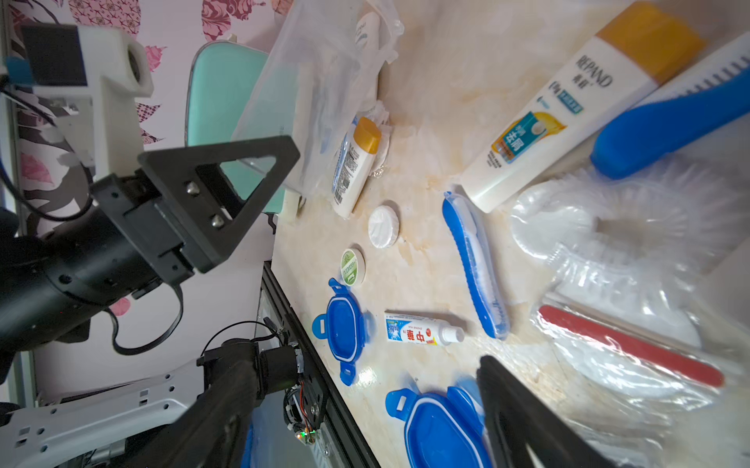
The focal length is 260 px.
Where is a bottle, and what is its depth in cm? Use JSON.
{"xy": [647, 44], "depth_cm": 12.3}
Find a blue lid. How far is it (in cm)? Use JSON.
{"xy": [443, 428], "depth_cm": 22.3}
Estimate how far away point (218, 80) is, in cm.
39.8
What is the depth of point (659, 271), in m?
0.12
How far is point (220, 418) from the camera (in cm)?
6.8
